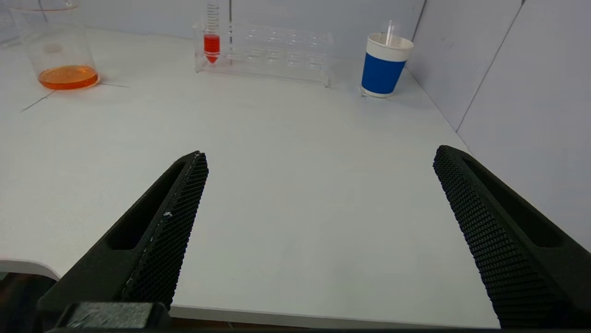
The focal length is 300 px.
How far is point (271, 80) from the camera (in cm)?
53.3
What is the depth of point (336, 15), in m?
0.63
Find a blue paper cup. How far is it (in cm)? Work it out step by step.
Location: (386, 57)
Edges: (379, 97), (390, 45)
Apparent size = √((390 - 379)² + (97 - 45)²) = 53 px
Real size ≈ 8.6 cm
Distance = focal length × real size / apparent size = 300 × 8.6 / 53 = 48.7 cm
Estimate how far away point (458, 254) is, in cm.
27.2
